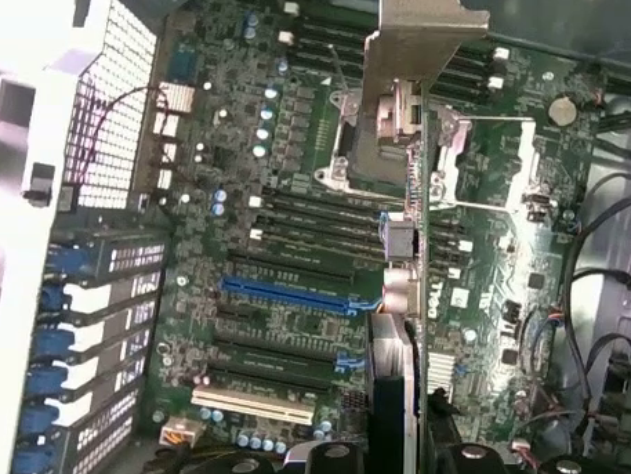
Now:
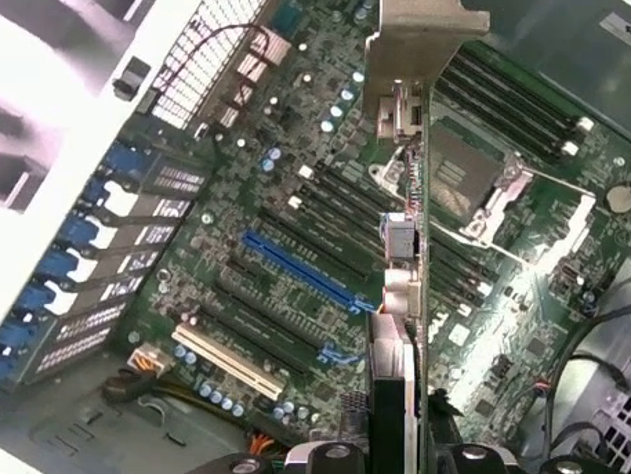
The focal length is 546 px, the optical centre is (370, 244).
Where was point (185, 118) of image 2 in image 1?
[121, 196]
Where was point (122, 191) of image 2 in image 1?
[81, 289]
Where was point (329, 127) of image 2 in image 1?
[262, 151]
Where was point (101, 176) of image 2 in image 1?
[56, 283]
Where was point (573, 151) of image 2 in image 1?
[499, 83]
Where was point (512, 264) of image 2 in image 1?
[484, 213]
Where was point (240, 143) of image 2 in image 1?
[185, 198]
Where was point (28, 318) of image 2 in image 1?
[41, 440]
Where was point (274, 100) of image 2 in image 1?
[200, 145]
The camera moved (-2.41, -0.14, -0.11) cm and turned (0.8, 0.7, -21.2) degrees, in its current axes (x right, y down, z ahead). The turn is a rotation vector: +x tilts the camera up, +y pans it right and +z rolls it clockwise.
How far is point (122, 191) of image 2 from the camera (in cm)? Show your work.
In image 1: (81, 289)
Lens distortion: small
Corrected for the turn = (81, 289) rotated by (-0.8, -0.7, 21.2) degrees = (74, 187)
Parallax in x = 74 - 122 = -48 px
Pixels from centre = 74 - 370 = -296 px
Depth = (focal length * move right - pixels from centre * move ahead) / parallax = (546 * (-2.41) - (-296) * (-0.11)) / (-48) = (-1315.86 - 32.56) / (-48) = -1348.42 / (-48) = 28.1 cm
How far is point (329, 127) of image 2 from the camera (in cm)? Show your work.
In image 1: (262, 151)
Lens distortion: small
Corrected for the turn = (262, 151) rotated by (-0.8, -0.7, 21.2) degrees = (295, 125)
Parallax in x = 295 - 329 = -34 px
Pixels from centre = 295 - 370 = -75 px
Depth = (focal length * move right - pixels from centre * move ahead) / parallax = (546 * (-2.41) - (-75) * (-0.11)) / (-34) = (-1315.86 - 8.25) / (-34) = -1324.11 / (-34) = 38.9 cm
